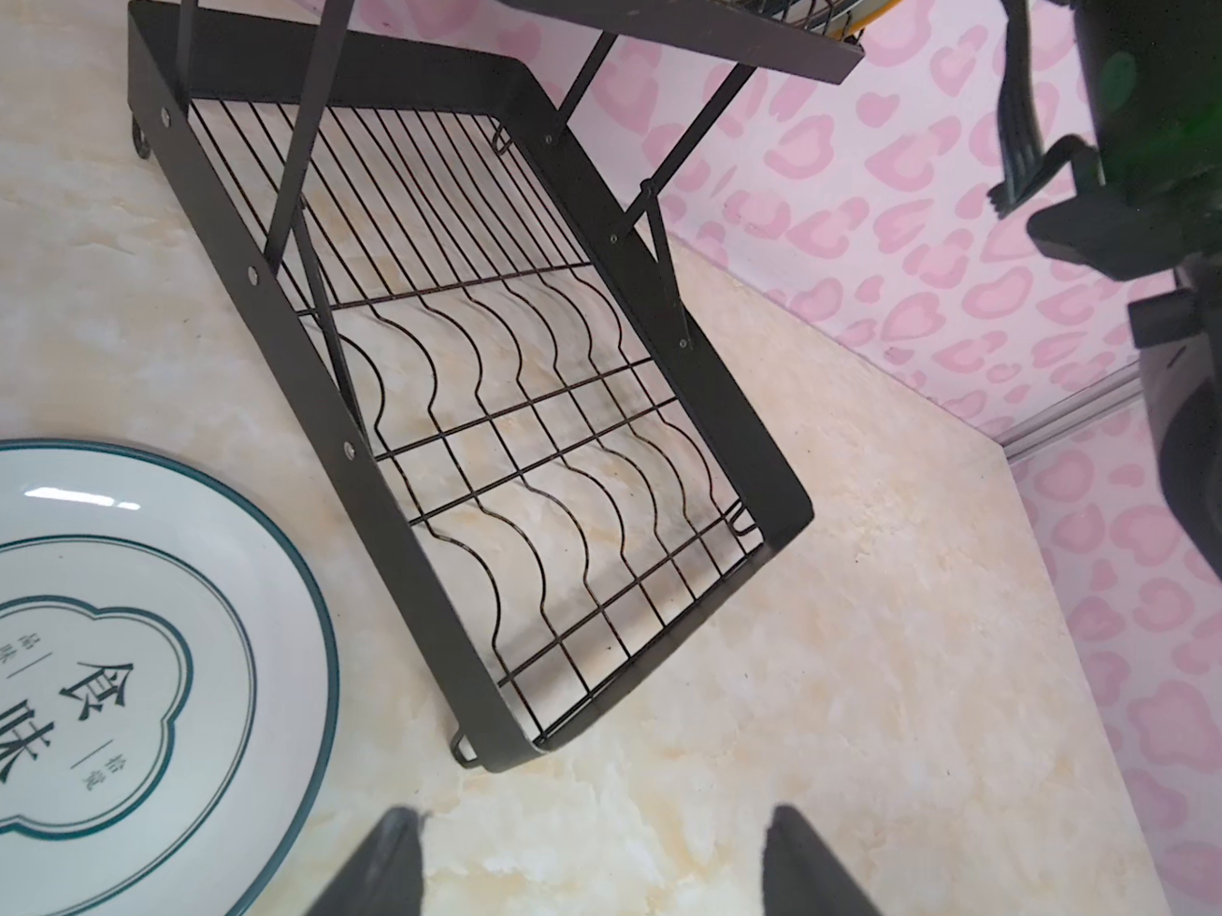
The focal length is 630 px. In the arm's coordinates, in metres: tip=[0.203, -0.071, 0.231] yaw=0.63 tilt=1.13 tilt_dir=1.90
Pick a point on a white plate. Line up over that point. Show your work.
White plate: at (28, 651)
Going straight down, the gripper lands at: (286, 897)
Error right in the picture ≈ -0.111 m
Error up in the picture ≈ 0.075 m
Picture right, in the arm's axes = (cos(yaw), sin(yaw)) = (cos(0.63), sin(0.63)) = (0.808, 0.589)
Picture up, in the arm's axes = (-sin(yaw), cos(yaw)) = (-0.589, 0.808)
Move = error right × picture right + error up × picture up = -0.111 × (0.808, 0.589) + 0.075 × (-0.589, 0.808) = (-0.134, -0.005) m
Target = tip + move = (0.203, -0.071) + (-0.134, -0.005) = (0.069, -0.076) m
Distance to move = √((-0.134)² + (-0.005)²) = 0.134 m
Lined up already (within 0.02 m)? 0.134 ≥ 0.02, so no
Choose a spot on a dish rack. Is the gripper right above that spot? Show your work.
Dish rack: at (570, 491)
Going straight down, the gripper lands at: (286, 897)
Error right in the picture ≈ 0.126 m
Error up in the picture ≈ 0.217 m
Picture right, in the arm's axes = (cos(yaw), sin(yaw)) = (cos(0.63), sin(0.63)) = (0.808, 0.589)
Picture up, in the arm's axes = (-sin(yaw), cos(yaw)) = (-0.589, 0.808)
Move = error right × picture right + error up × picture up = 0.126 × (0.808, 0.589) + 0.217 × (-0.589, 0.808) = (-0.026, 0.250) m
Target = tip + move = (0.203, -0.071) + (-0.026, 0.250) = (0.177, 0.179) m
Distance to move = √((-0.026)² + 0.250²) = 0.251 m
Lined up (within 0.02 m)? 0.251 ≥ 0.02, so no
